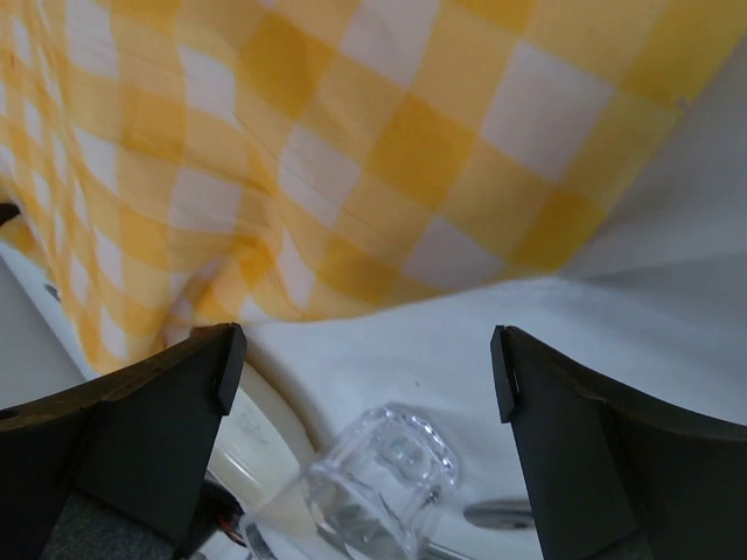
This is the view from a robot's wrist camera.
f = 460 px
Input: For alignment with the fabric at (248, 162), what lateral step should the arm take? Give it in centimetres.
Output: It's 4.6 cm left.
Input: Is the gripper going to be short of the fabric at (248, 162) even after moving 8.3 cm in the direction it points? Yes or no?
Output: No.
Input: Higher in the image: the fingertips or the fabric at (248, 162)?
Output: The fabric at (248, 162) is higher in the image.
